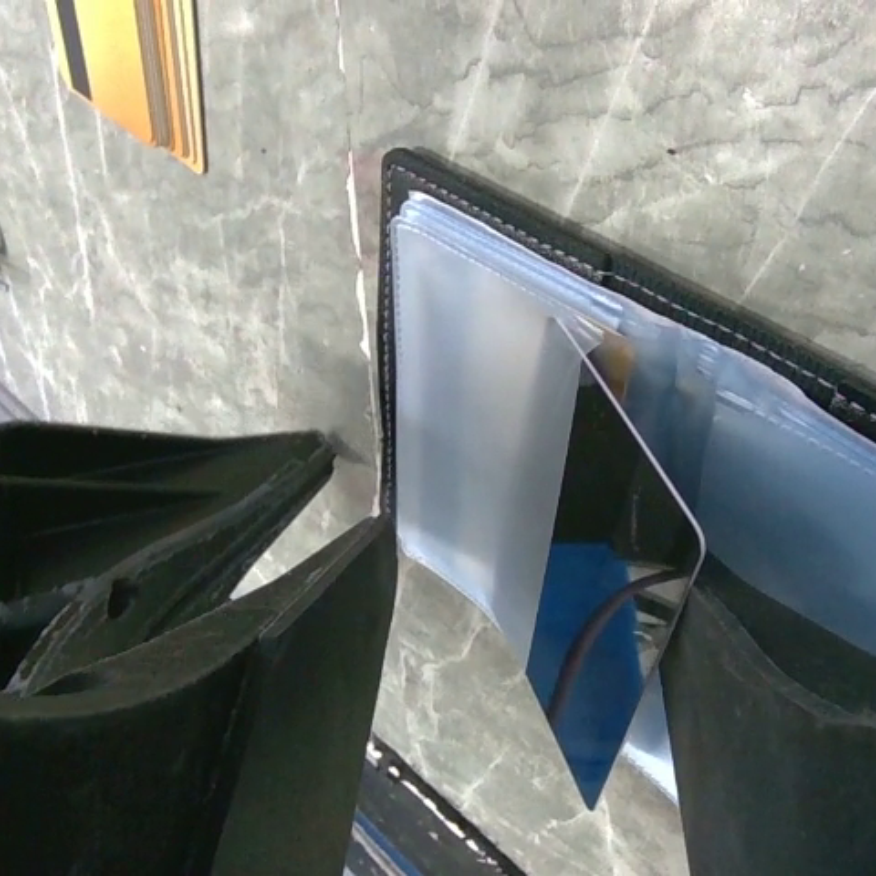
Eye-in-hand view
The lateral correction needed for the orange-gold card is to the left.
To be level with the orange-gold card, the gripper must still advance 0.13 m.
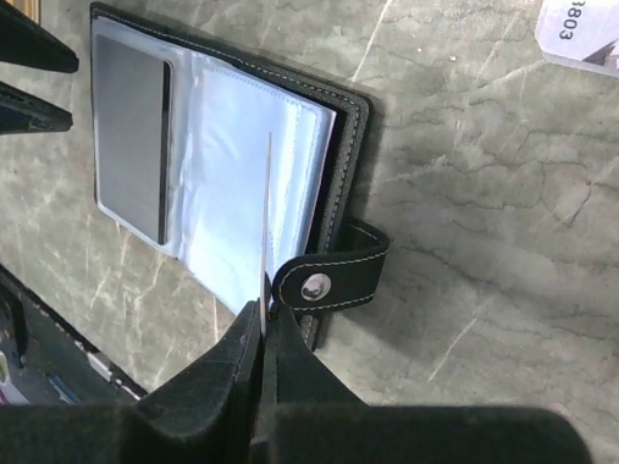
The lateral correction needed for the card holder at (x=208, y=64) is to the left.
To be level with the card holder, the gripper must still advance 0.10 m.
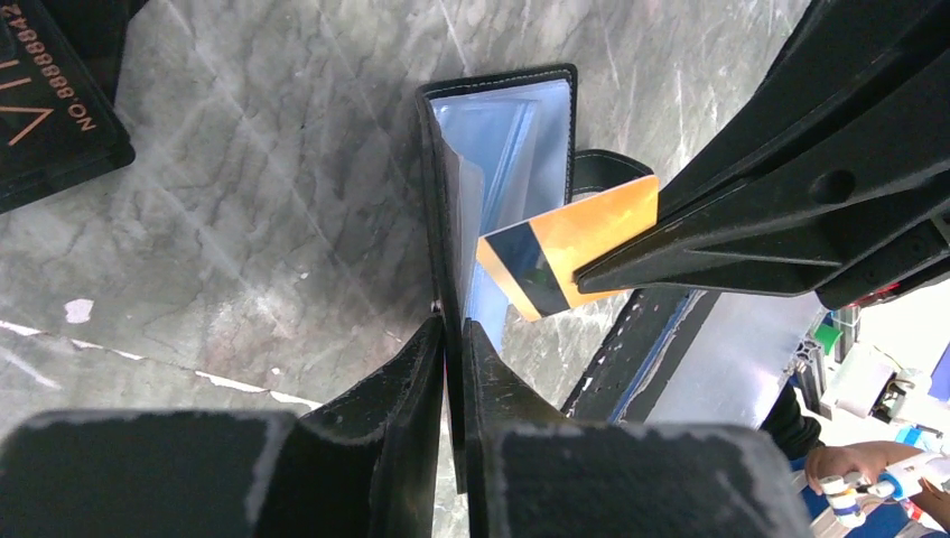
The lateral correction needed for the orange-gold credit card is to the right.
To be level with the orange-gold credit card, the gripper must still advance 0.02 m.
